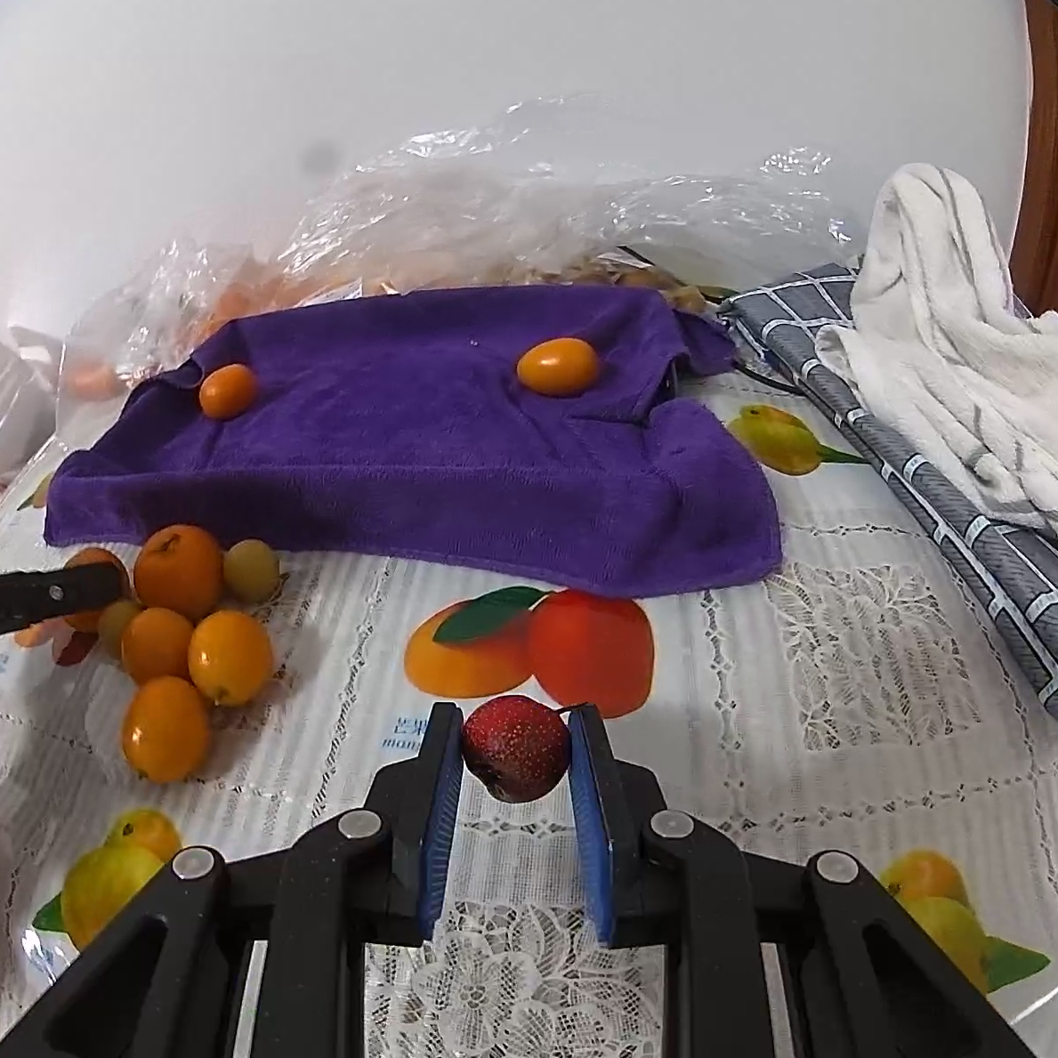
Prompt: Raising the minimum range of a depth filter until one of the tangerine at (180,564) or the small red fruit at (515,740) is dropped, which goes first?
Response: the small red fruit

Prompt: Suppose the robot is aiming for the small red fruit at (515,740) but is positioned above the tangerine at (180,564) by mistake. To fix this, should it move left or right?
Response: right

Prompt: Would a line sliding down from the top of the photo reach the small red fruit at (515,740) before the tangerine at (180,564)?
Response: no

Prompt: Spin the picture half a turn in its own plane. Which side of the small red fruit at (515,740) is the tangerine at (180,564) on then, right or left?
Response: right

